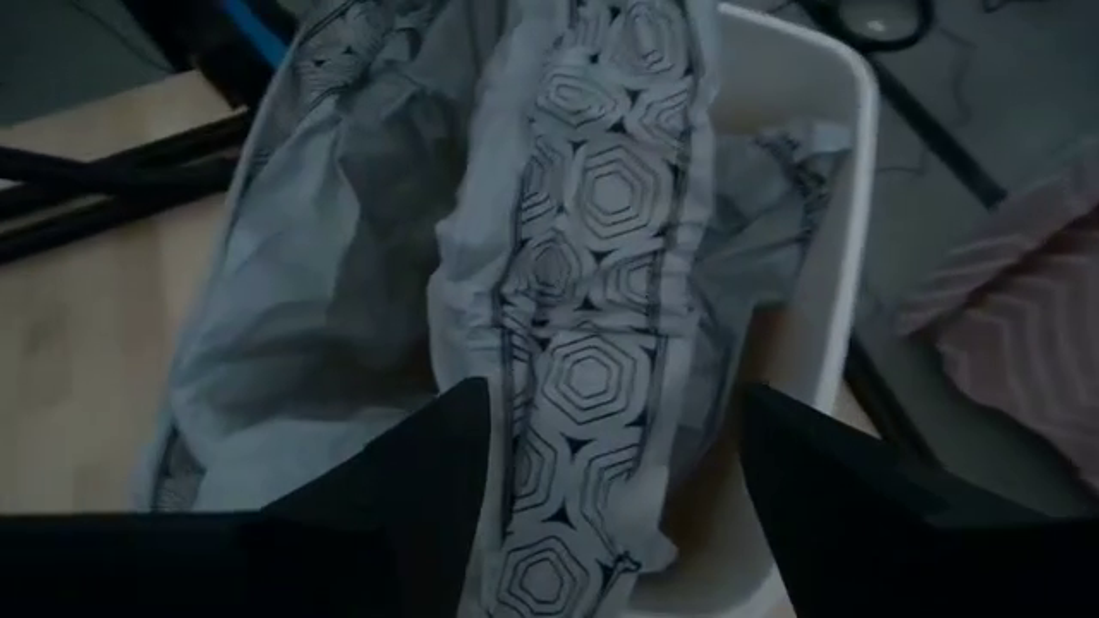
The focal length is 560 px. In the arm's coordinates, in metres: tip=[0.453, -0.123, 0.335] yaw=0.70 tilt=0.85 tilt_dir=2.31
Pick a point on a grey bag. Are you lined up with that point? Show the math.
Grey bag: pixel (593, 327)
Going straight down, the gripper lands at: (607, 416)
Gap right in the image ≈ -0.002 m
Gap up in the image ≈ 0.019 m
Image right, in the arm's axes = (cos(yaw), sin(yaw)) = (cos(0.70), sin(0.70)) = (0.765, 0.644)
Image up, in the arm's axes = (-sin(yaw), cos(yaw)) = (-0.644, 0.765)
Move = gap right · image right + gap up · image up = -0.002 · (0.765, 0.644) + 0.019 · (-0.644, 0.765) = (-0.014, 0.013) m
Goal = tip + move = (0.453, -0.123) + (-0.014, 0.013) = (0.439, -0.110) m
Distance to move = √((-0.014)² + 0.013²) = 0.019 m
Lined up (within 0.02 m)? 0.019 < 0.02, so yes
